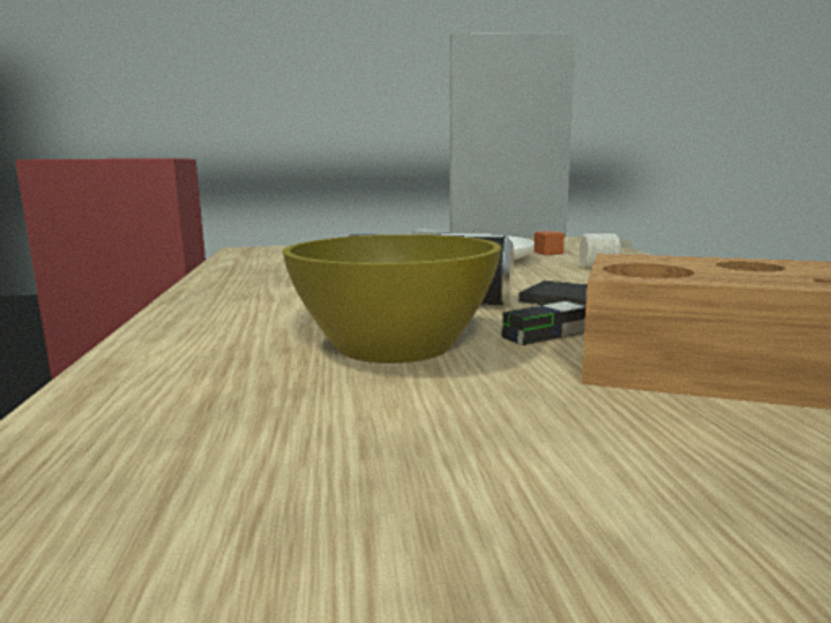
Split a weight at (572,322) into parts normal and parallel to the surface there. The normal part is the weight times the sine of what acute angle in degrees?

about 0°

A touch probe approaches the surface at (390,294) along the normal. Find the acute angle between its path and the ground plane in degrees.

about 19°

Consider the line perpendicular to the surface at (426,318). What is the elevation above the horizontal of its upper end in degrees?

about 27°

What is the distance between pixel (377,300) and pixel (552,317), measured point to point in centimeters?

about 12.5 centimeters

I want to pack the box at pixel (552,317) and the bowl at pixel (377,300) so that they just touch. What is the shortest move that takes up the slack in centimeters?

about 1.9 centimeters

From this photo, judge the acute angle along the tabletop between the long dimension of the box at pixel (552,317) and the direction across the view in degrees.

about 31°

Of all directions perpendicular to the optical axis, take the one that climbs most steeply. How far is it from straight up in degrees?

about 14°

